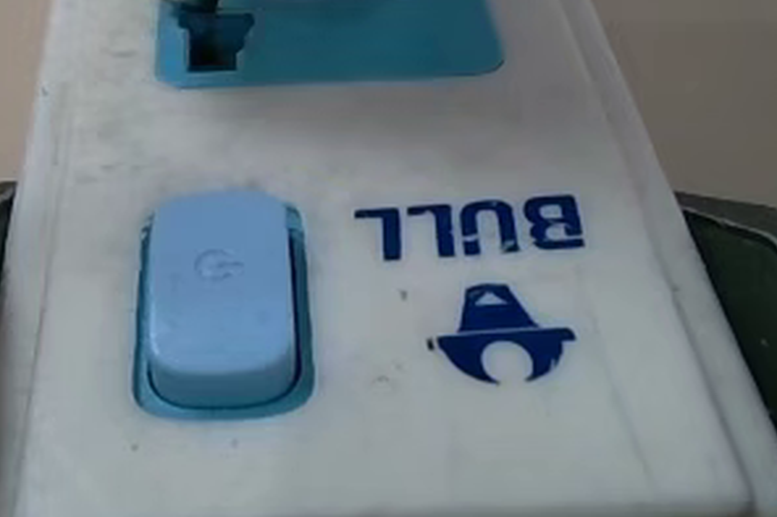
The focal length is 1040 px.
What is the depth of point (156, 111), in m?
0.090
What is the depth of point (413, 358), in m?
0.072
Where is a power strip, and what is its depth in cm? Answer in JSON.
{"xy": [531, 431], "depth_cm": 6.8}
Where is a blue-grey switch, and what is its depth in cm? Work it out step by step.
Pixel: (221, 255)
Opposite edges: (143, 300), (292, 300)
Size in the image = 292 − 143 = 149 px
Real size ≈ 1.1 cm
Distance = focal length × real size ÷ size in the image = 1040 × 1.1 ÷ 149 = 7.7 cm
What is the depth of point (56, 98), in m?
0.093
